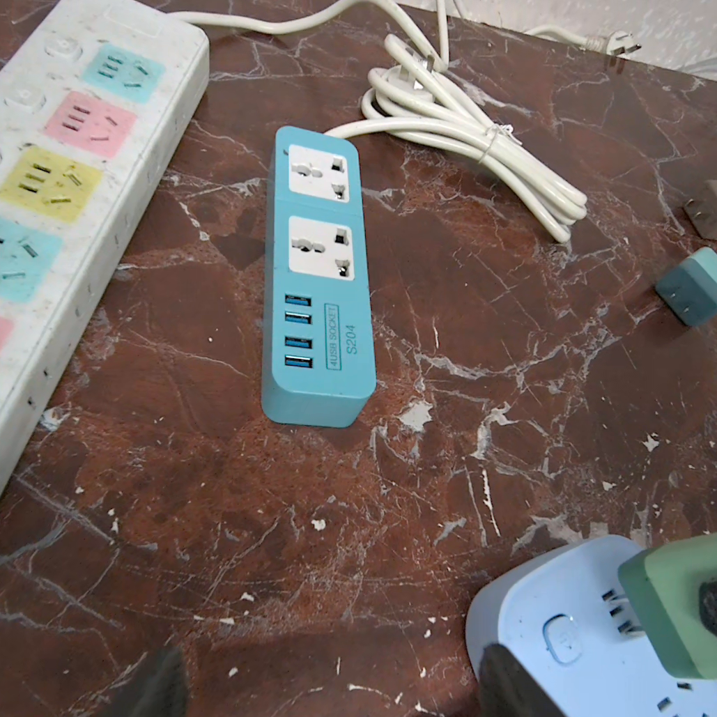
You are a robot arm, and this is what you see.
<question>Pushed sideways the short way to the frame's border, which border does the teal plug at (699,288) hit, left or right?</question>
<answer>right</answer>
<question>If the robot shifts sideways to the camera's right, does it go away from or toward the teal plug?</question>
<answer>toward</answer>
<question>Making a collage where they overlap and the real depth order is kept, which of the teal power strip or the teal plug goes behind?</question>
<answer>the teal plug</answer>
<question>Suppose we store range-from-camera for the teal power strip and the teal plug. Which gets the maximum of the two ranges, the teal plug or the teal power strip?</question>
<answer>the teal plug</answer>
